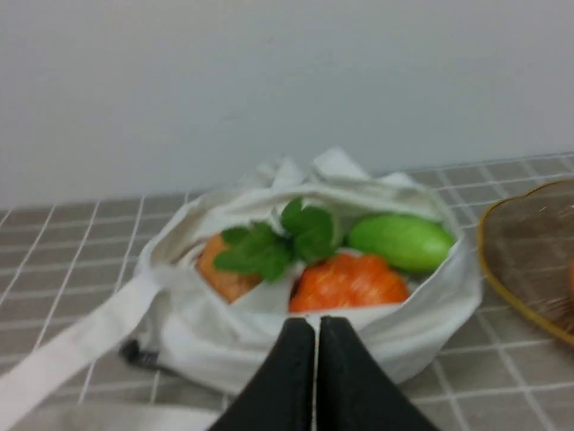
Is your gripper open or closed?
It is closed.
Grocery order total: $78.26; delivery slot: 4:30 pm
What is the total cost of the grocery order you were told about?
$78.26
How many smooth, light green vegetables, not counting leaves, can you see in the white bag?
There is one smooth, light green vegetable in the bag.
Along the viewing direction, how far away is the spot at pixel <7, 106>, in centimeters? Round it. Use a full sentence.
Measured from the camera, the spot at pixel <7, 106> is 52 cm away.
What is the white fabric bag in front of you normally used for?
It is normally used for carrying or storing things such as groceries.
